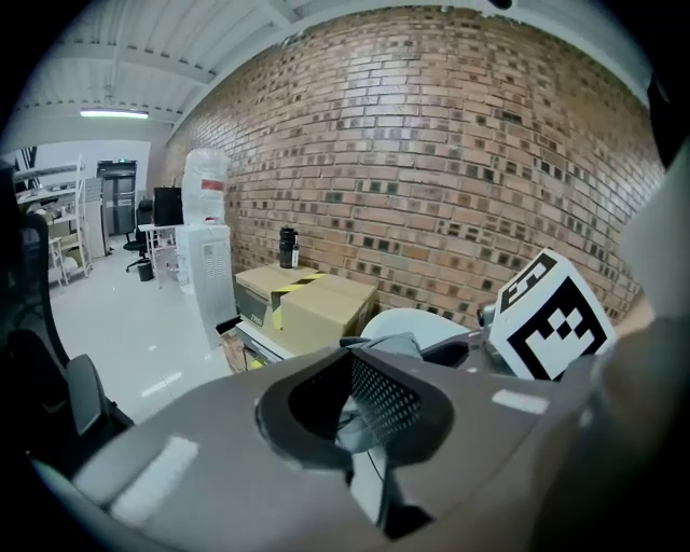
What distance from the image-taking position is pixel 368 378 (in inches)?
3.26

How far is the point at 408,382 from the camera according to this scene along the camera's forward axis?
64 millimetres

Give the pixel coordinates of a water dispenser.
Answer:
(206,253)

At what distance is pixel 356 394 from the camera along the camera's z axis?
9.1cm

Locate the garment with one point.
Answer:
[394, 348]

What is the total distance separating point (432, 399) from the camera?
5.1cm
